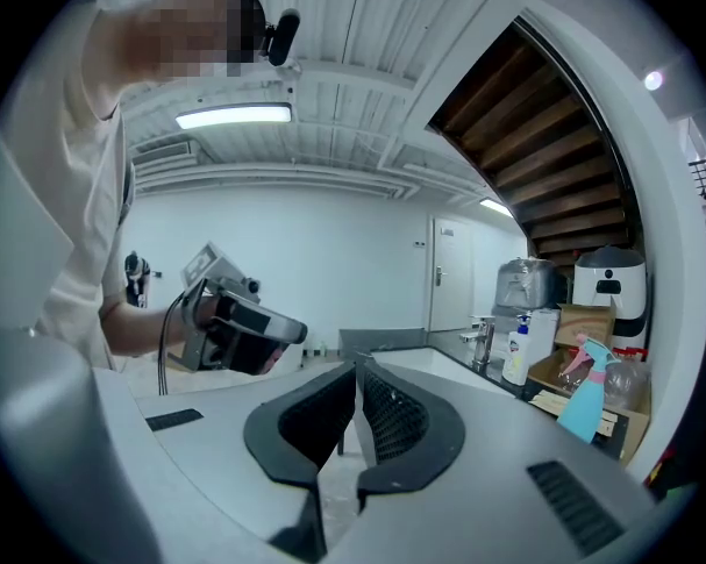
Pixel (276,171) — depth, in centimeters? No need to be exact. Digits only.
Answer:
205
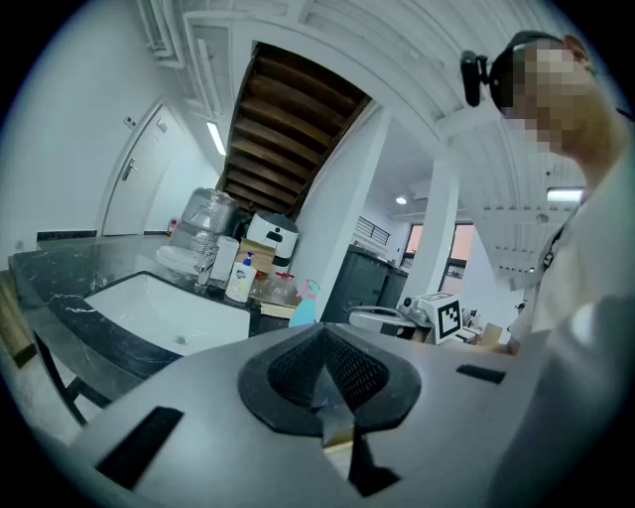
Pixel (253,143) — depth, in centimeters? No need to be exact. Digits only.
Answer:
163
